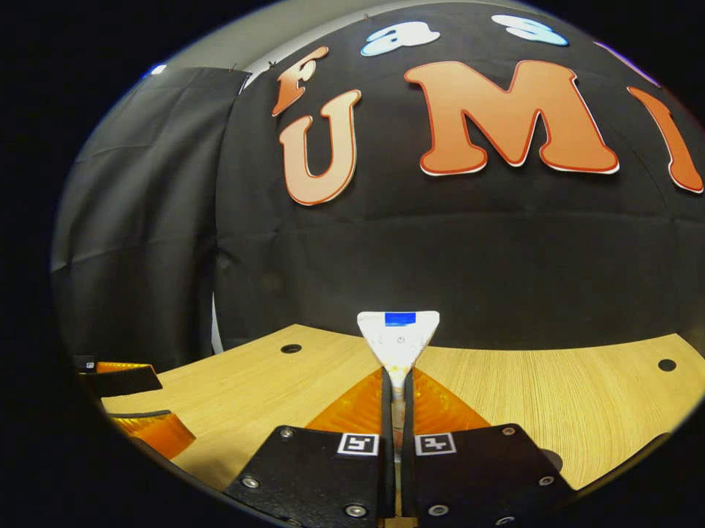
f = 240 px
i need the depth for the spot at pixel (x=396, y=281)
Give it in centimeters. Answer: 46.6cm.
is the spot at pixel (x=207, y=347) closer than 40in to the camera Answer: Yes.
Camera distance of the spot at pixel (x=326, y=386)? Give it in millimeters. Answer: 347mm.
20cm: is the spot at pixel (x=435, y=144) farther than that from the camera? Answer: Yes.
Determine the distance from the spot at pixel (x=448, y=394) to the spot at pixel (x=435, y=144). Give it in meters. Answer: 0.418m.
